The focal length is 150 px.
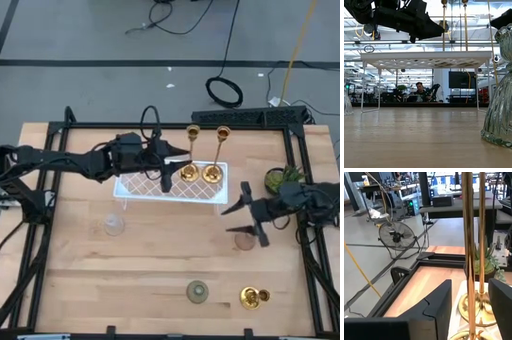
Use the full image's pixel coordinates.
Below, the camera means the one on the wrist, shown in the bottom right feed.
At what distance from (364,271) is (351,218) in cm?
357.0

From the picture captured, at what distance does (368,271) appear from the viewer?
7.770ft

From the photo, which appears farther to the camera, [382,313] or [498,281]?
[382,313]

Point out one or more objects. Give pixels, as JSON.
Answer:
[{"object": "tall brass holder", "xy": [468, 252]}]

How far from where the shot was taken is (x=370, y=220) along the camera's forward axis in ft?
15.881

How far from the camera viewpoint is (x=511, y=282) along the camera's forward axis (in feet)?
1.458

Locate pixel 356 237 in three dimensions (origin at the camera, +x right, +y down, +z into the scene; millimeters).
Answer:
(-1580, -424, 3728)

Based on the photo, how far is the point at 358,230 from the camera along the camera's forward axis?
4.182 m

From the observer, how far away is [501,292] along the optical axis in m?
0.076

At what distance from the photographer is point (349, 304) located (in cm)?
180.1

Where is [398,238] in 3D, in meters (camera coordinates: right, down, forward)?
(-0.454, -0.265, 2.483)

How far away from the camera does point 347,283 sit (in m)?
2.174

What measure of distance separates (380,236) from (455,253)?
6.888 feet

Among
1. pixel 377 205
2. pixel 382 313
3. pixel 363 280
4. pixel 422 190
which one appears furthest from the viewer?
pixel 377 205

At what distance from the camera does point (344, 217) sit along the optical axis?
17.260 feet

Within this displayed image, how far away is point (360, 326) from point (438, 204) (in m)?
0.895

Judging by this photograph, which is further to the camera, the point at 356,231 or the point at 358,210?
the point at 358,210

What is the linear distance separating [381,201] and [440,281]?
4.536m
